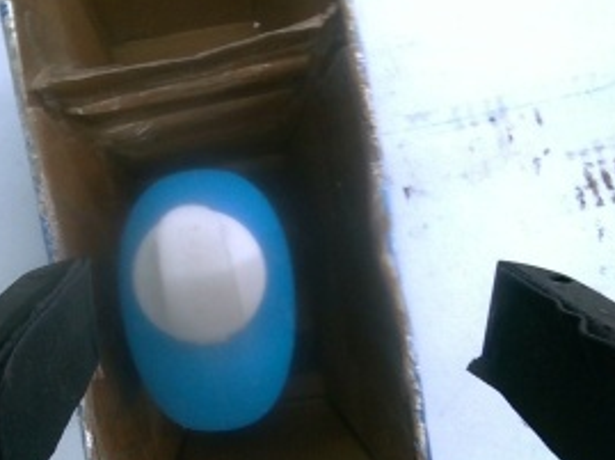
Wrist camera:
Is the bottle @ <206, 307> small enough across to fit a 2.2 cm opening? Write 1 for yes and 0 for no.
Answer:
0
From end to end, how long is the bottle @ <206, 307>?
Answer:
8.1 cm
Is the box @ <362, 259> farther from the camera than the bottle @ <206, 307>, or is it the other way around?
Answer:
the box
